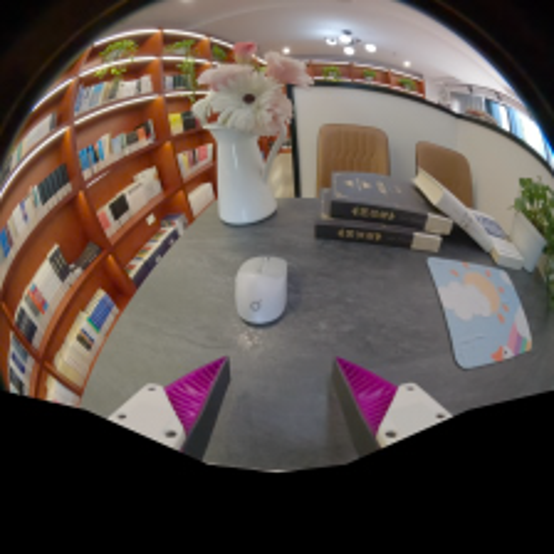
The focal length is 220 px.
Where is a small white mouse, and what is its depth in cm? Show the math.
Position in the image: (260, 283)
Endpoints: (236, 290), (285, 290)
Apparent size = 285 − 236 = 49 px
Physical size ≈ 5.9 cm
Distance = focal length × physical size ÷ apparent size = 220 × 5.9 ÷ 49 = 26.5 cm
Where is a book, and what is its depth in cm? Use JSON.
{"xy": [325, 226], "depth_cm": 34.5}
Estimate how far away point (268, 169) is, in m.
0.38
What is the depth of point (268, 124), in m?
0.27
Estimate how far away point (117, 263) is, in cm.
104.2
